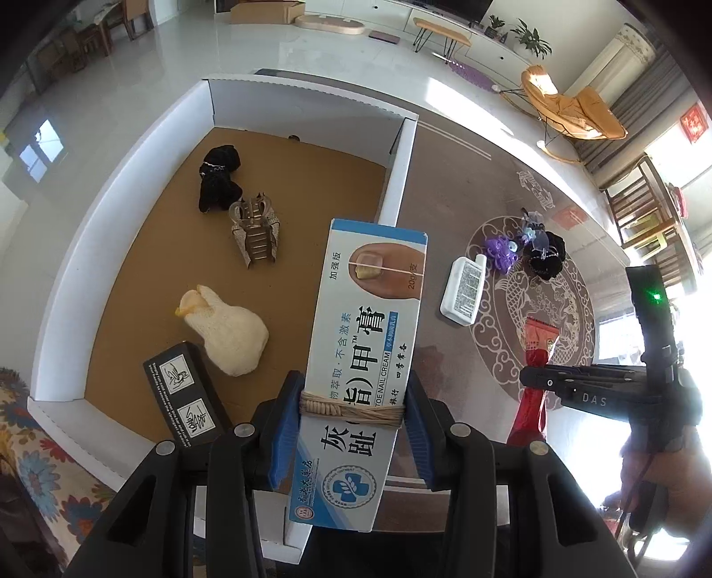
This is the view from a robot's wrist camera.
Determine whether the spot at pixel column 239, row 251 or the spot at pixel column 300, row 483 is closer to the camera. spot at pixel column 300, row 483
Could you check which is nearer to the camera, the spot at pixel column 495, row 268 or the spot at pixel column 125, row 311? spot at pixel column 125, row 311
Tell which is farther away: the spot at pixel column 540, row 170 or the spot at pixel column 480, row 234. spot at pixel column 540, row 170
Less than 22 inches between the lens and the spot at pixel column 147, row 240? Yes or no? Yes.
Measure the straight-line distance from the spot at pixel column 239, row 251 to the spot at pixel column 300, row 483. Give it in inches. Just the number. 10.5
